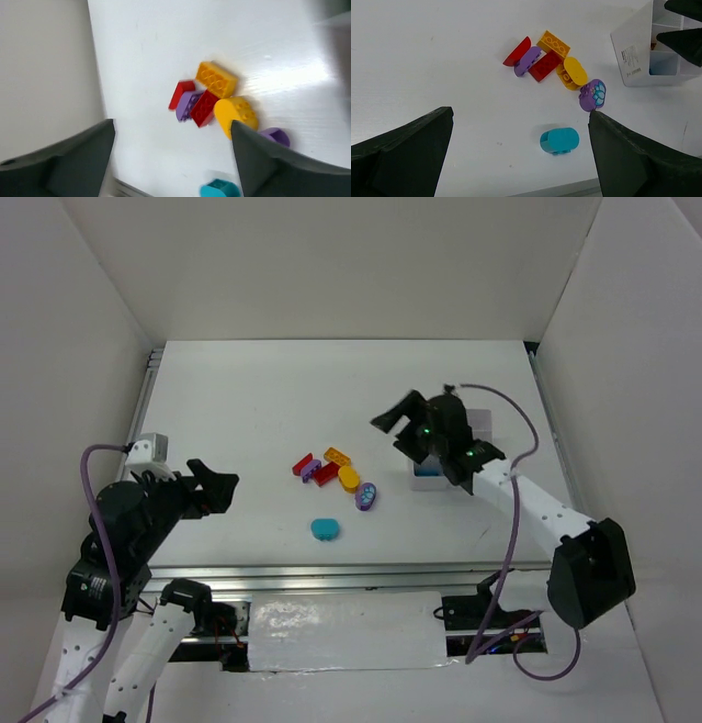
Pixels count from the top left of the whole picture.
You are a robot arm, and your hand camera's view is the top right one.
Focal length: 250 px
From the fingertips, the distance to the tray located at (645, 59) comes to 0.450m.
